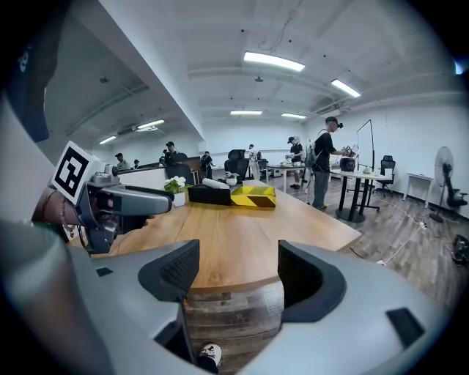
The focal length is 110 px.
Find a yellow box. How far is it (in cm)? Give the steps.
Pixel: (261, 199)
Opposite edges: (231, 196), (275, 196)
Apparent size = 275 − 231 = 44 px
Physical size ≈ 19.1 cm
Depth = focal length × physical size / apparent size = 110 × 19.1 / 44 = 47.8 cm
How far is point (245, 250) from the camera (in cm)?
23.4
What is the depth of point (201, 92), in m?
2.927
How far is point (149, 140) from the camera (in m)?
4.056
